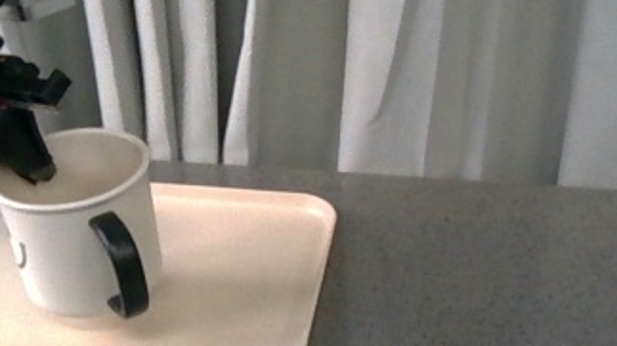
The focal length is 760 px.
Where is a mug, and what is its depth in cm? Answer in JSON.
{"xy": [85, 230], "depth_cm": 42.6}
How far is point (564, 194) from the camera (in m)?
0.65
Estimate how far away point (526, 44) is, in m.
0.60
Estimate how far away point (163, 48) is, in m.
0.65
